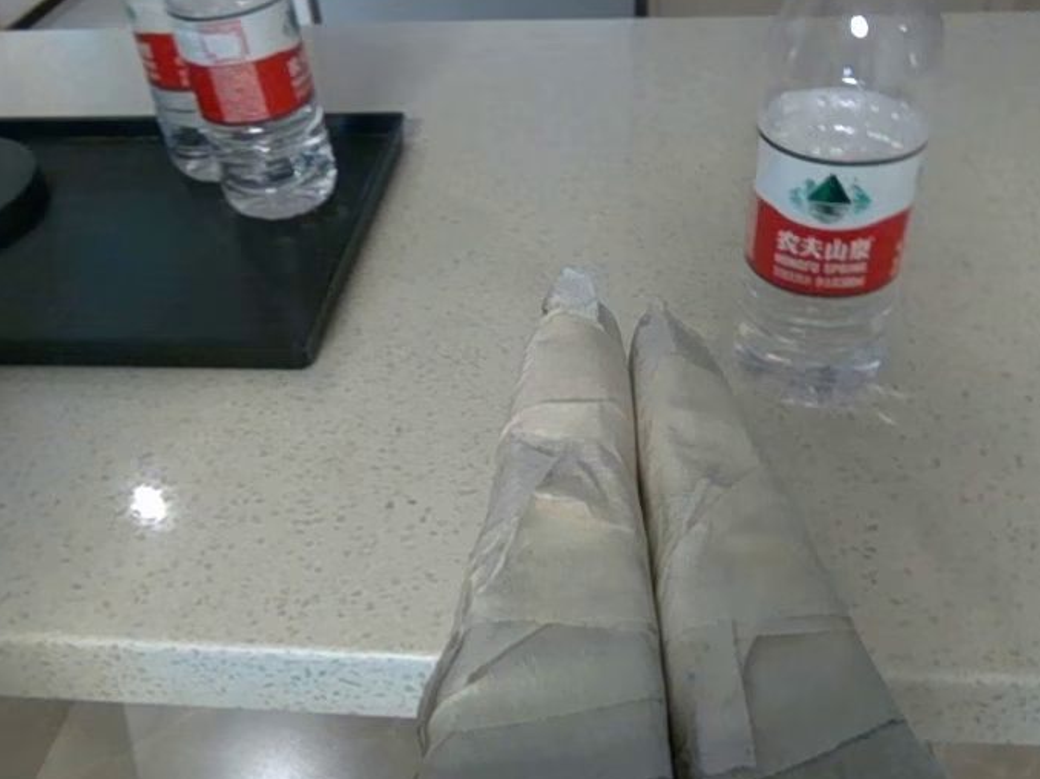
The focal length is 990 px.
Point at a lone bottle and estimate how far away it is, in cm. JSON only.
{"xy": [833, 147], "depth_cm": 34.0}
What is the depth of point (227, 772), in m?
1.25
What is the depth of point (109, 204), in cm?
57.6
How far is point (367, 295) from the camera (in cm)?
49.9
